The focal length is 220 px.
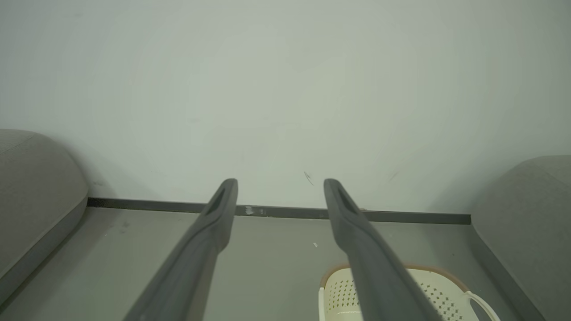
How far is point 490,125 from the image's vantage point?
0.526 meters

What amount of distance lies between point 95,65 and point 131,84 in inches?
3.77

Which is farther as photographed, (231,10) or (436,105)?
(436,105)

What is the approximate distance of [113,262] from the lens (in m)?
0.572

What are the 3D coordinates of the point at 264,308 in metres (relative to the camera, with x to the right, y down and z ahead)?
(-0.047, 0.360, 0.495)

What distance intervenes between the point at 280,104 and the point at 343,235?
0.483 m

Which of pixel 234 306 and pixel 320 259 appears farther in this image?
pixel 320 259

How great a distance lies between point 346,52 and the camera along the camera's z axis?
472 mm

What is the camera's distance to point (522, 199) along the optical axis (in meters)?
0.429

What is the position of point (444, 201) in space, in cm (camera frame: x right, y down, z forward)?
(49.9, 15.1, 66.2)

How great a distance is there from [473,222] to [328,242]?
1.279ft

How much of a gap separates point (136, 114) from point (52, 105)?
25.7cm

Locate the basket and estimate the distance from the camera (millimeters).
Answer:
[439,296], 423 millimeters

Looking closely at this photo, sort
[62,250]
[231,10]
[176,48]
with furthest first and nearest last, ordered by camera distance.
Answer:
[62,250] > [176,48] > [231,10]

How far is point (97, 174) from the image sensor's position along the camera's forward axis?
2.275ft

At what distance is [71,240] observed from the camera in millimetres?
616

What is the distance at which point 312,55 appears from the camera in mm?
479

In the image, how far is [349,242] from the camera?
0.271ft
